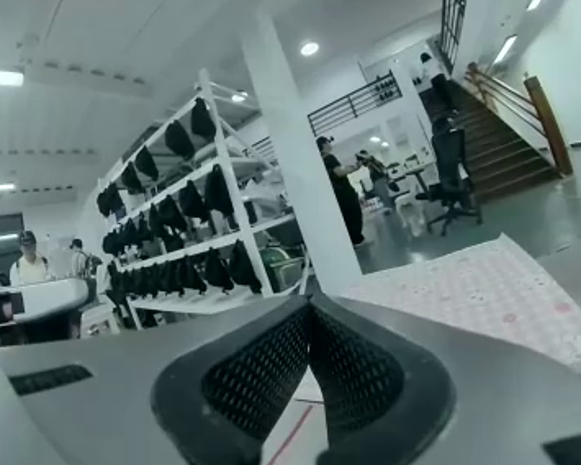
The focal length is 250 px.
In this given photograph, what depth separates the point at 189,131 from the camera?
143.5 cm

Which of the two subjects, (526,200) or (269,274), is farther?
(526,200)

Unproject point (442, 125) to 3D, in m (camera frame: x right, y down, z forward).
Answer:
(1.484, -0.986, 1.981)

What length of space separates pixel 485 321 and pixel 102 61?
319.5 centimetres

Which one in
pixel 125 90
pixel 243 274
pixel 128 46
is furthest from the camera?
pixel 125 90

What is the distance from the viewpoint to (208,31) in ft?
5.914

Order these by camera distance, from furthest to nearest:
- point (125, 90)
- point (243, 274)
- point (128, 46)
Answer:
point (125, 90) → point (128, 46) → point (243, 274)

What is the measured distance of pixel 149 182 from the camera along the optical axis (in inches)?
72.09

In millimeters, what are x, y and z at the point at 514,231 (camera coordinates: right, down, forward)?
(1806, 87, 1594)

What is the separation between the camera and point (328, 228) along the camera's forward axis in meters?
1.664

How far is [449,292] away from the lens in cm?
69.0

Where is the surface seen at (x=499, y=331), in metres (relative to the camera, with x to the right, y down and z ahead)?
(0.445, 0.242, 0.439)

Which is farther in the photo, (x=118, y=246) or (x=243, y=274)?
(x=118, y=246)

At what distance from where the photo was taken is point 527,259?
22.99 inches

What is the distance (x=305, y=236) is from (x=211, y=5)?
2.089 metres

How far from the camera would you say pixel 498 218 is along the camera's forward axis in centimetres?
194.6

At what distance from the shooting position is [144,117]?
9.226 ft

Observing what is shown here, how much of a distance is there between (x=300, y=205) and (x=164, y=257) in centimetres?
110.4

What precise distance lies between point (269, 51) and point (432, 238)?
7.665ft

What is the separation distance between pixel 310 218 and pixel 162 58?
2.246 meters

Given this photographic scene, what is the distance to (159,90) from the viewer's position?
2.442 m

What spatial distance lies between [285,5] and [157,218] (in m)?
1.975
